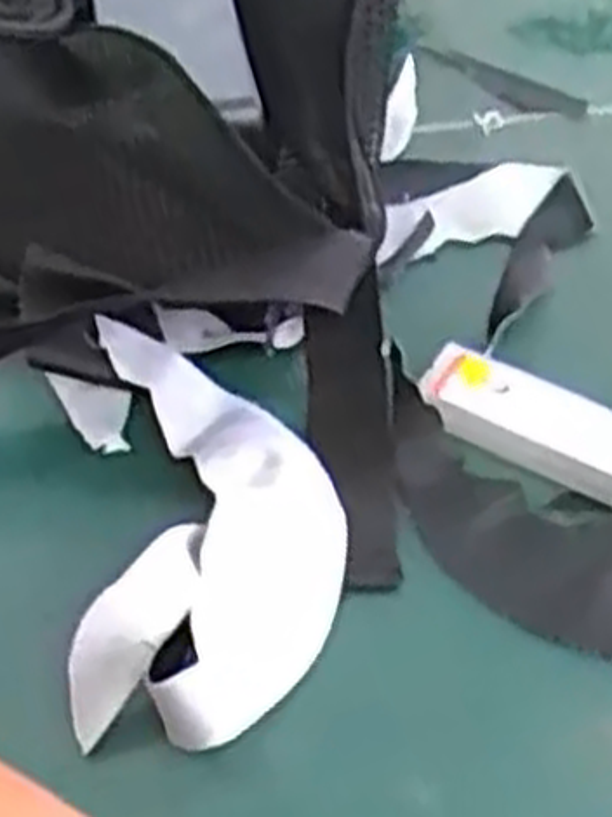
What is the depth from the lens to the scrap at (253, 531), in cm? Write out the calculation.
Opposite edges: (118, 320), (84, 754)
True size parallel to the image plane: about 12.1 cm
Apparent size = sqrt((118 - 84)^2 + (754 - 320)^2) = 435 px
Focal length: about 1360 px
Distance from the camera = focal length * true size / apparent size = 1360 * 12.1 / 435 = 37.8 cm
